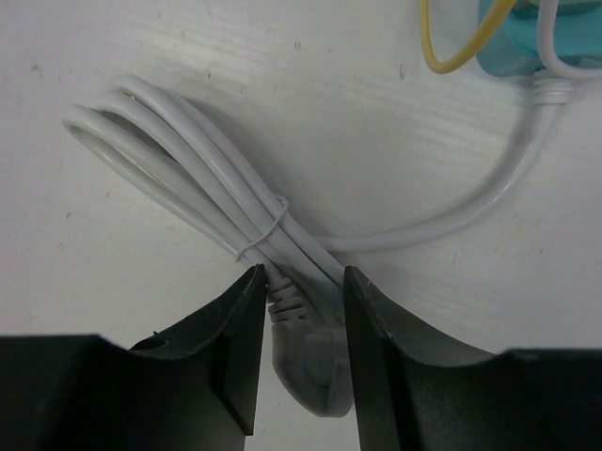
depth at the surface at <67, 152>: 18 cm
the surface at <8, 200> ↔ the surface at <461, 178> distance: 22 cm
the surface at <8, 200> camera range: 19 cm
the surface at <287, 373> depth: 13 cm
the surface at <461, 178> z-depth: 15 cm
